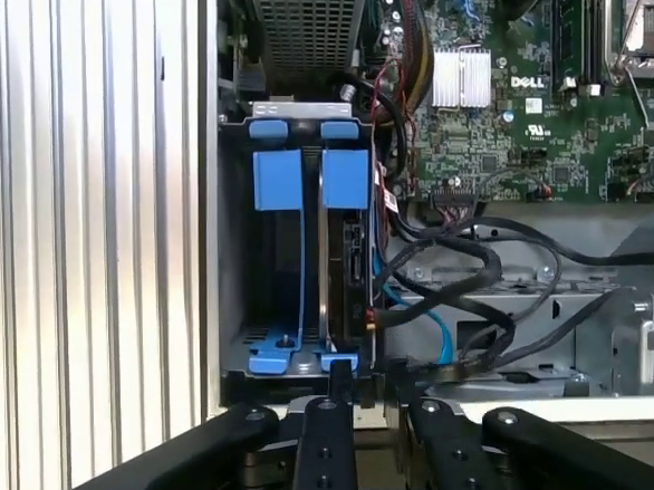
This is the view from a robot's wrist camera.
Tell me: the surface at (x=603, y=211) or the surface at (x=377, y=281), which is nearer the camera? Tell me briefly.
Should be the surface at (x=377, y=281).
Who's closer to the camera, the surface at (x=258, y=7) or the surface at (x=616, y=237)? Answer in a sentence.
Pretty sure it's the surface at (x=258, y=7).
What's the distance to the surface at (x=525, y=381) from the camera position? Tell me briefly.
24.5 centimetres.
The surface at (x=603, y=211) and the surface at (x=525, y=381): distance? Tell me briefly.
About 19.1 centimetres.
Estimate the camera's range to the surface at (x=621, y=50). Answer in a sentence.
The surface at (x=621, y=50) sits about 33.5 centimetres away.
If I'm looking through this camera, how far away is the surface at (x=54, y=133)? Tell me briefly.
Maybe 34.3 centimetres.
